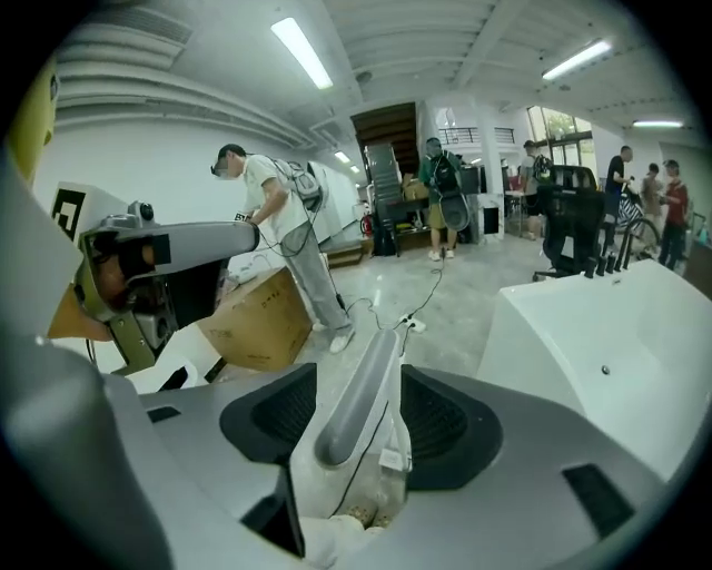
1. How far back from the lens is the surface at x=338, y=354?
1.14 metres.
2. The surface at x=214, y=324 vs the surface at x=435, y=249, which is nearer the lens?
The surface at x=214, y=324.
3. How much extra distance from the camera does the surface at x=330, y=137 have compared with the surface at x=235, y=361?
1.61 metres.
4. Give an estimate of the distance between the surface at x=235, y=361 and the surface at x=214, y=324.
0.39 metres.
